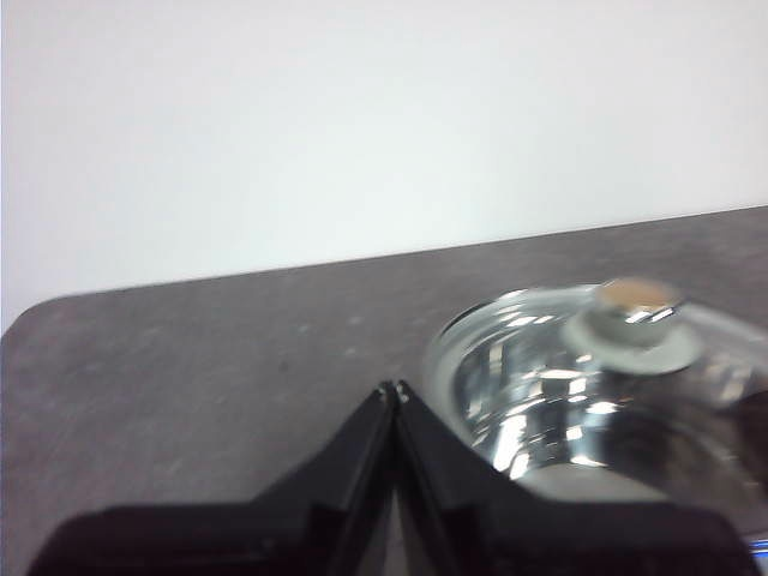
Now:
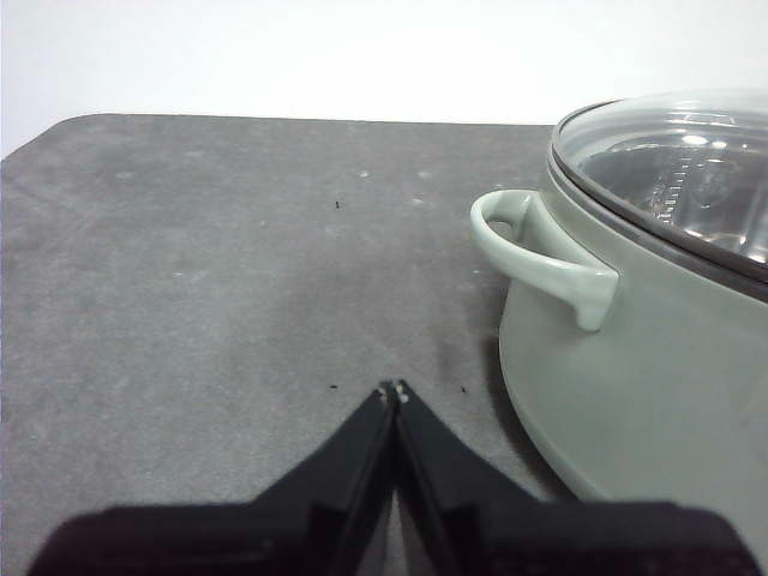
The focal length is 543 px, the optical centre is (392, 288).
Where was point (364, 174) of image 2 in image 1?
[303, 328]
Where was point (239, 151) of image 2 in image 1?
[191, 321]
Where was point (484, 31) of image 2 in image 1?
[389, 183]
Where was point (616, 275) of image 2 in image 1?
hidden
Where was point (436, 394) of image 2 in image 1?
hidden
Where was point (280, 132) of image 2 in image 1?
[225, 292]
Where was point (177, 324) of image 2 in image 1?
hidden
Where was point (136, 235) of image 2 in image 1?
[113, 432]
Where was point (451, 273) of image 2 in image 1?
hidden
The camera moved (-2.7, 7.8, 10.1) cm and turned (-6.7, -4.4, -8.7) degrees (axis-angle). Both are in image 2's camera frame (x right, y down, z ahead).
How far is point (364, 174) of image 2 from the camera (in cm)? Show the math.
In image 1: (303, 328)
Lens distortion: small
Corrected for the turn = (303, 328) rotated by (6.7, 4.4, 8.7) degrees = (345, 254)
Shift in y = 254 - 174 = 80 px
Pixels from centre = 254 - 288 = -34 px
Depth = (focal length * move down - pixels from centre * move ahead) / shift = (543 * 7.8 - (-34) * 10.1) / 80 = (4235.4 - (-343.4)) / 80 = 4578.8 / 80 = 57.2 cm
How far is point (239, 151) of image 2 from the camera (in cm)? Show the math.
In image 1: (191, 321)
Lens distortion: small
Corrected for the turn = (191, 321) rotated by (6.7, 4.4, 8.7) degrees = (239, 231)
Shift in y = 231 - 151 = 80 px
Pixels from centre = 231 - 288 = -57 px
Depth = (focal length * move down - pixels from centre * move ahead) / shift = (543 * 7.8 - (-57) * 10.1) / 80 = (4235.4 - (-575.7)) / 80 = 4811.1 / 80 = 60.1 cm
